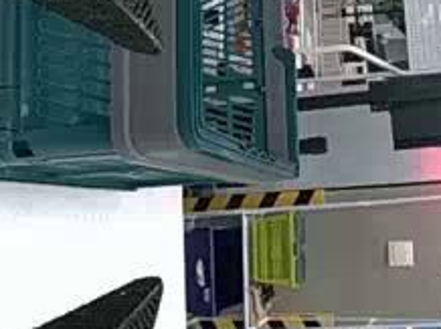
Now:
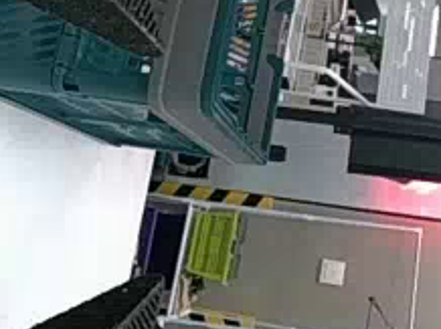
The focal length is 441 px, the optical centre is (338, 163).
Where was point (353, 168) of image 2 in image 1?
[399, 143]
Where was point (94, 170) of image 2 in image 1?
[115, 218]
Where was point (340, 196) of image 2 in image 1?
[393, 174]
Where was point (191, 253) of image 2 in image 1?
[255, 263]
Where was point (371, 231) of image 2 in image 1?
[432, 203]
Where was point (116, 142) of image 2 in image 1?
[130, 187]
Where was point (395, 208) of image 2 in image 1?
out of view
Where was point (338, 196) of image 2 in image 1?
[391, 175]
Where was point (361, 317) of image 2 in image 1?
[440, 295]
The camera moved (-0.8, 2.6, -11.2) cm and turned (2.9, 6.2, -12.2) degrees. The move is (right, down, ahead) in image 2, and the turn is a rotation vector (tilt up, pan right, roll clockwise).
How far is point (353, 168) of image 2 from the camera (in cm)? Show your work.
In image 1: (399, 143)
Lens distortion: small
Corrected for the turn = (399, 143) rotated by (-2.9, -6.2, 12.2) degrees = (352, 173)
Parallax in y = 173 - 168 = 5 px, too small to triangulate
Depth ≈ 178.6 cm
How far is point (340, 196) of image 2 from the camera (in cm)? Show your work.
In image 1: (393, 174)
Lens distortion: small
Corrected for the turn = (393, 174) rotated by (-2.9, -6.2, 12.2) degrees = (340, 202)
Parallax in y = 202 - 196 = 6 px, too small to triangulate
Depth ≈ 244.9 cm
